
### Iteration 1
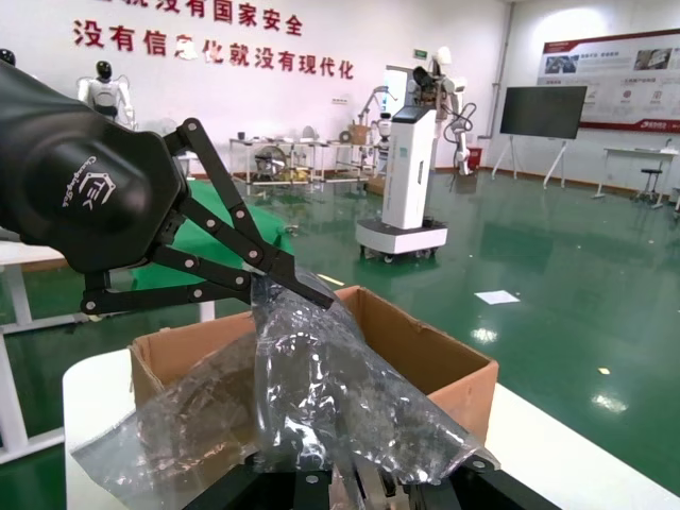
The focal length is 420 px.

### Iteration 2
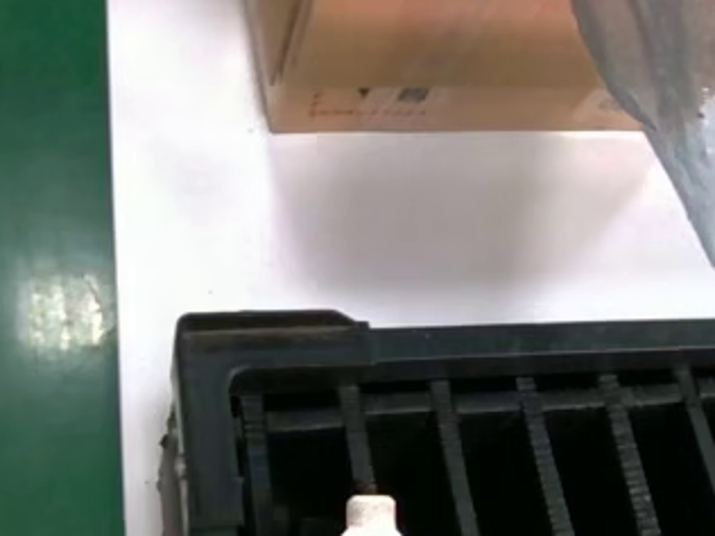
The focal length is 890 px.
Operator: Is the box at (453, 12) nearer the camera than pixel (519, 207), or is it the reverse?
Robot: The box at (453, 12)
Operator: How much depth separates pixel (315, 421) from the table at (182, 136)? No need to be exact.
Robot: 0.2 m
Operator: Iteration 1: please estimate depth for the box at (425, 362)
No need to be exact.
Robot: 0.5 m
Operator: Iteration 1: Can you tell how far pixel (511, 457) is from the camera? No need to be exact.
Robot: 0.5 m
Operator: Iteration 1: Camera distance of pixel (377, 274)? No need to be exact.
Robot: 3.1 m
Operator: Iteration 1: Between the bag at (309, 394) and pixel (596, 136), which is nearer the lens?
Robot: The bag at (309, 394)
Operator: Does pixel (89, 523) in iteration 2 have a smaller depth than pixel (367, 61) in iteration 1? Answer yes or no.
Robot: Yes
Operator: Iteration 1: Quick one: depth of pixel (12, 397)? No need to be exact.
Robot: 1.3 m
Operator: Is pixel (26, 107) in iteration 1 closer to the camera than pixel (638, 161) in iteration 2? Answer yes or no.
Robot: Yes
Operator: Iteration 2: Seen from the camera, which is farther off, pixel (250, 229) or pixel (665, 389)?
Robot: Pixel (250, 229)
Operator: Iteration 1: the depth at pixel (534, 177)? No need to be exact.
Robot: 6.8 m
